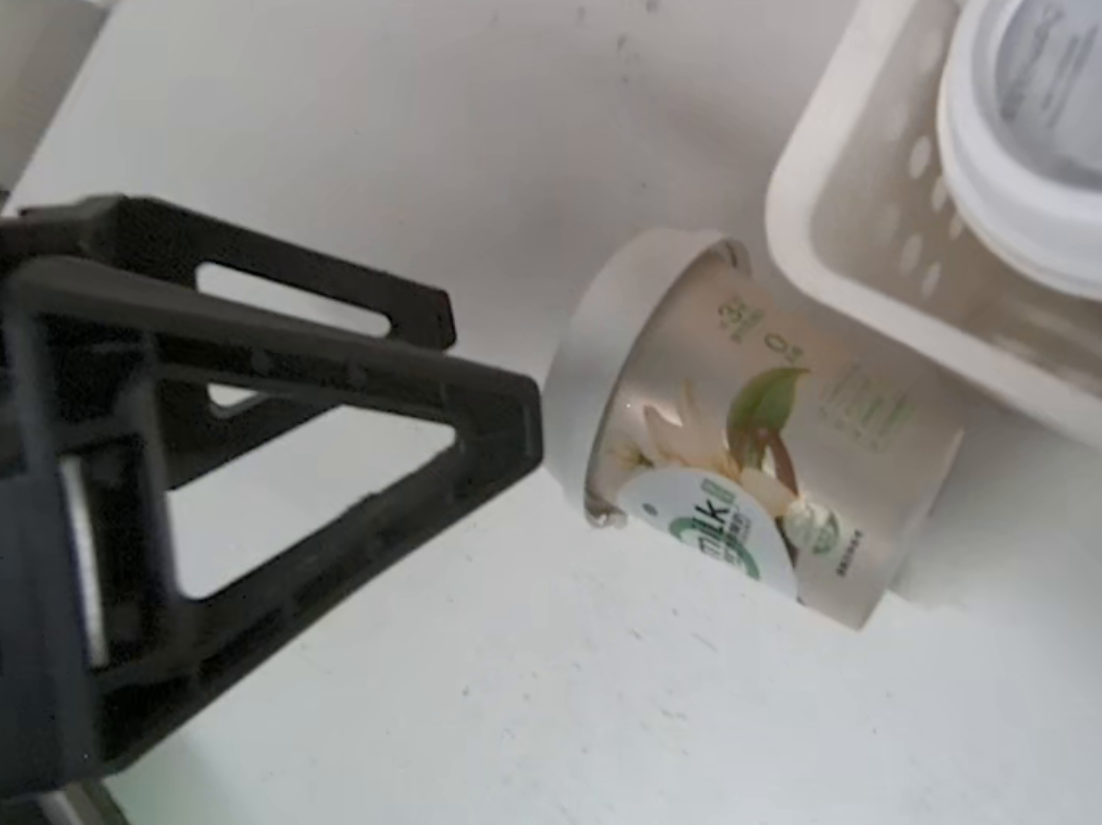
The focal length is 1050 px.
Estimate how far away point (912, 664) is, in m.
0.244
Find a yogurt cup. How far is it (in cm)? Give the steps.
Pixel: (740, 422)
Endpoints: (566, 330), (923, 516)
Size in the image = √((923 - 566)² + (516 - 330)²) = 403 px
True size ≈ 7.9 cm
Depth = focal length × true size / size in the image = 1050 × 7.9 / 403 = 20.6 cm
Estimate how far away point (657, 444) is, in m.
0.212
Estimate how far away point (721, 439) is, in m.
0.208
